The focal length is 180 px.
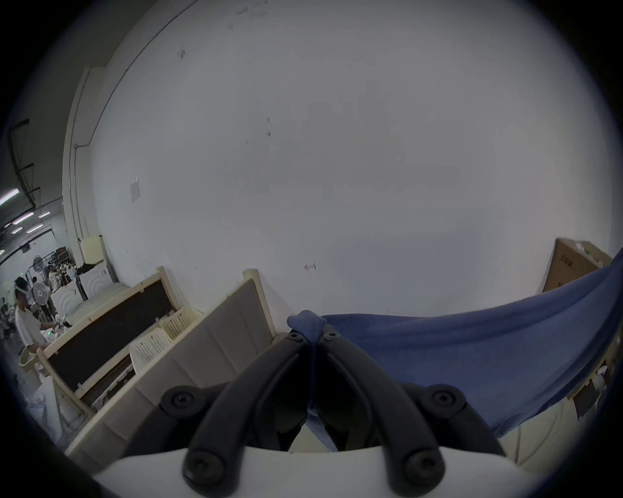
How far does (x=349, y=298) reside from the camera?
0.733 m

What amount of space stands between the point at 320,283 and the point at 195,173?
78.4 centimetres

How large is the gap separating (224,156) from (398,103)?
69.2 cm

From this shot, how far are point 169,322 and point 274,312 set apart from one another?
2.864 feet

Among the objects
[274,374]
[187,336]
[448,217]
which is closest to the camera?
[274,374]

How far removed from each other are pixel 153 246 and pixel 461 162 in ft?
5.957

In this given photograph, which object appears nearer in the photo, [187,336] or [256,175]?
[187,336]

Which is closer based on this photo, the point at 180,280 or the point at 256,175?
the point at 256,175

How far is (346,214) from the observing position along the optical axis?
61.7cm

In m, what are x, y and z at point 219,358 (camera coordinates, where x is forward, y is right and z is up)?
(0.520, -0.321, -0.377)

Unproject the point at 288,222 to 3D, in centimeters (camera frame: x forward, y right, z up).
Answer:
(68.9, -8.7, 10.3)

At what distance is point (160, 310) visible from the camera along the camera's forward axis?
1.006 meters

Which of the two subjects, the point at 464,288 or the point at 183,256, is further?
the point at 183,256

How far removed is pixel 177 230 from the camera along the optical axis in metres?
0.897

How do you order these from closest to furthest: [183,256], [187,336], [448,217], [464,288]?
[187,336], [448,217], [464,288], [183,256]

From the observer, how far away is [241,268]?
0.839 meters

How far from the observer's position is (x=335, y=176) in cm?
58.0

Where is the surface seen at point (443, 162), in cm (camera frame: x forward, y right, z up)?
(45.6, 42.9, 28.5)

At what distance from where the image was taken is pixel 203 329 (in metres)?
0.493

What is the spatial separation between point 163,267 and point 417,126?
1604 millimetres

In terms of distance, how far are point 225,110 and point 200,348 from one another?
91.1 centimetres

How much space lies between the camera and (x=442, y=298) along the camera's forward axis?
61.3 centimetres

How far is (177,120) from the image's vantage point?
649mm
